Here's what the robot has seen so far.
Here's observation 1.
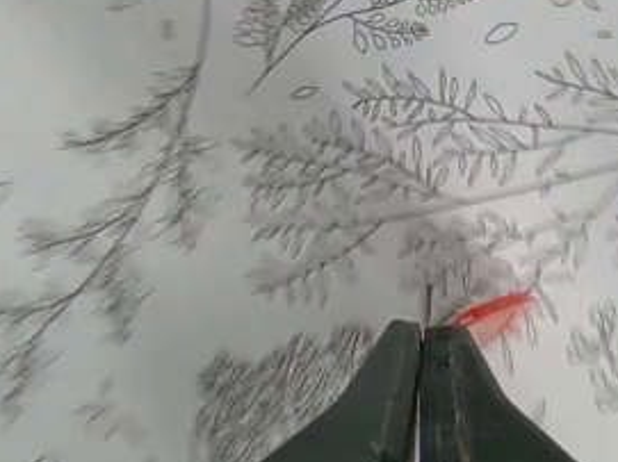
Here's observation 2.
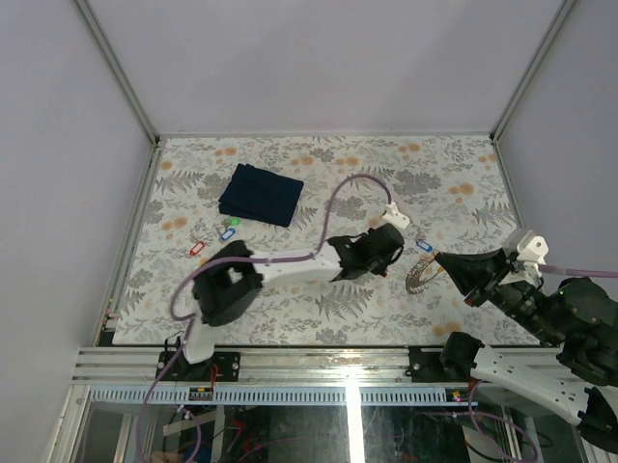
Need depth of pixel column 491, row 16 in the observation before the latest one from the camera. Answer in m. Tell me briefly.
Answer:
It's roughly 0.201 metres from the lens.
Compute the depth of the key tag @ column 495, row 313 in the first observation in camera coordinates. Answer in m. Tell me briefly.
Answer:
0.205 metres, roughly.
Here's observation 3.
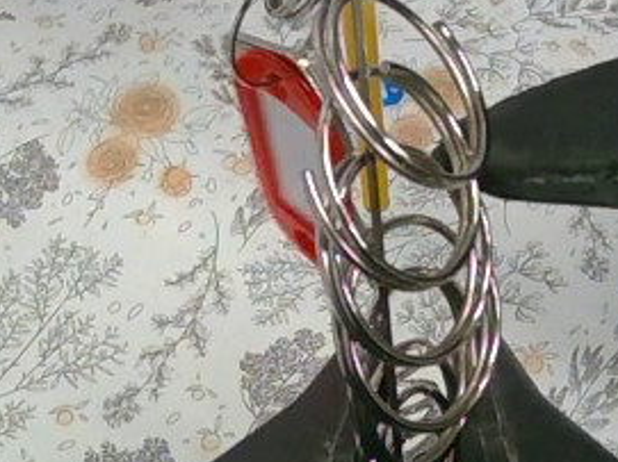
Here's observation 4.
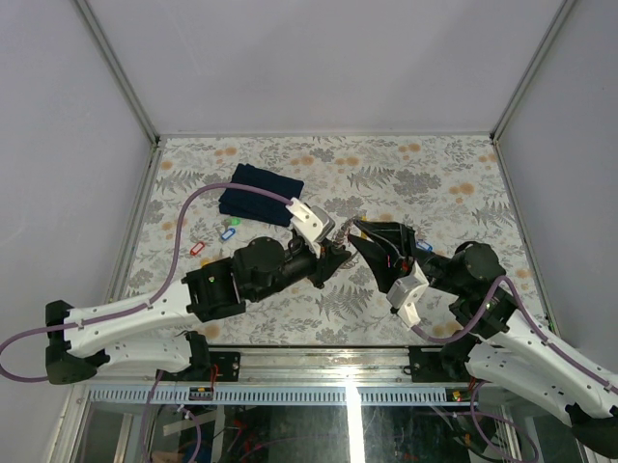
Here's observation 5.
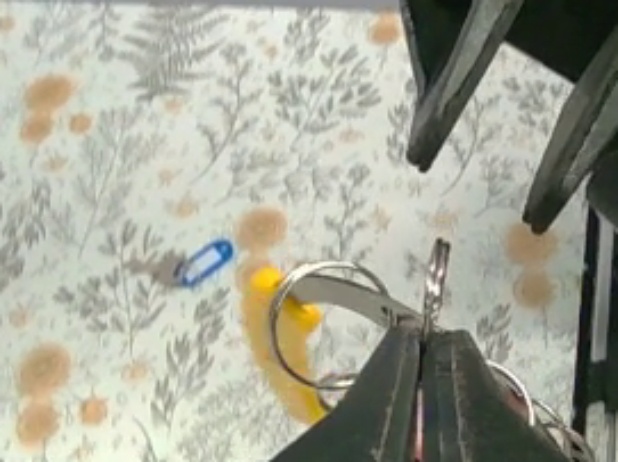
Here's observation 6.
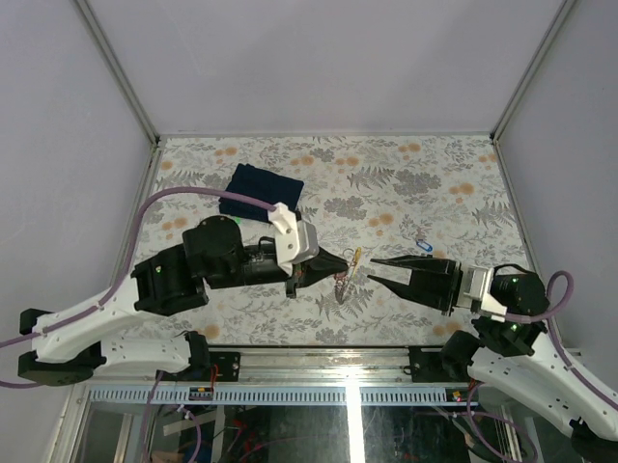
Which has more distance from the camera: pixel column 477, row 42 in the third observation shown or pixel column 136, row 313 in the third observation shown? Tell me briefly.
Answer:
It would be pixel column 477, row 42 in the third observation shown.
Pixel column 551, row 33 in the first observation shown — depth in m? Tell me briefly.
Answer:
0.200 metres from the camera.
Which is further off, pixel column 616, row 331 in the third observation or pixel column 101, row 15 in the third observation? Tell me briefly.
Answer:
Pixel column 101, row 15 in the third observation is deeper.
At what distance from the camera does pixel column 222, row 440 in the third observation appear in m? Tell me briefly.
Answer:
Looks like 0.451 metres.
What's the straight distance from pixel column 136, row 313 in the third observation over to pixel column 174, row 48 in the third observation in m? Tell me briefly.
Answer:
0.183 metres or so.
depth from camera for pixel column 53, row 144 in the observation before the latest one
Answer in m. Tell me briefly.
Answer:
Estimated at 0.786 metres.
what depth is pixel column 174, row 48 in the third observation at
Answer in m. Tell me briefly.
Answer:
I'd say 0.577 metres.
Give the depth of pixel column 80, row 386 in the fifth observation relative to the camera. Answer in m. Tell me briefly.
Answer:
About 0.640 metres from the camera.
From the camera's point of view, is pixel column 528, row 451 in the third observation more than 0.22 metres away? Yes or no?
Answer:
No.
